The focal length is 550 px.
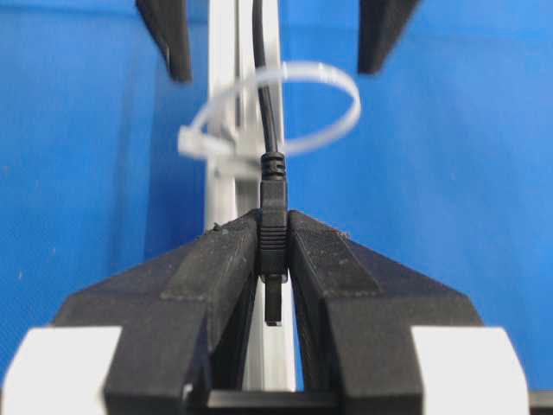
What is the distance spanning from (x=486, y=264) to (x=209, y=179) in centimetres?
12.1

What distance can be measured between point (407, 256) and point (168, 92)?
0.126 meters

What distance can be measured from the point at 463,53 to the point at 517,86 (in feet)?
0.103

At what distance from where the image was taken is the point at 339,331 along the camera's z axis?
6.8 cm

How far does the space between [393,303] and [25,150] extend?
194mm

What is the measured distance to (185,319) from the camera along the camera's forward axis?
0.070m

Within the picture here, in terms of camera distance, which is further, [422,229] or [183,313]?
[422,229]

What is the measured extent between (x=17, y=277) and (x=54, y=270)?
0.042ft

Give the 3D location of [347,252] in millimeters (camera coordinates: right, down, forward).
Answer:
(15, 9, 102)

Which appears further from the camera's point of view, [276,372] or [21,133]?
[21,133]

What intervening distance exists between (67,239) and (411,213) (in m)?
0.141

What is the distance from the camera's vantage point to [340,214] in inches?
9.09

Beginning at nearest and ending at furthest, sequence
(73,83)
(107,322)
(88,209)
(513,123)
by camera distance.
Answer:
(107,322)
(88,209)
(73,83)
(513,123)

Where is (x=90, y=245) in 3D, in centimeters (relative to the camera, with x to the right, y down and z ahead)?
(-6.8, 1.6, 21.0)

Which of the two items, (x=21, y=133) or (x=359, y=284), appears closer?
(x=359, y=284)

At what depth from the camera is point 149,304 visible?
0.238 feet

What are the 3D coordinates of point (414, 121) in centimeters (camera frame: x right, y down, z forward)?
(6.9, -3.9, 25.7)

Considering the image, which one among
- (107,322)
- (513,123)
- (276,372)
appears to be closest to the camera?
(107,322)

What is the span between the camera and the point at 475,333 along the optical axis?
0.067 m

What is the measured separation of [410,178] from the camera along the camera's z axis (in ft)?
0.798

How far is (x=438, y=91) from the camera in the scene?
0.876 ft

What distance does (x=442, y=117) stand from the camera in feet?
0.854

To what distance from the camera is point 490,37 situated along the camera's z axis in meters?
0.287
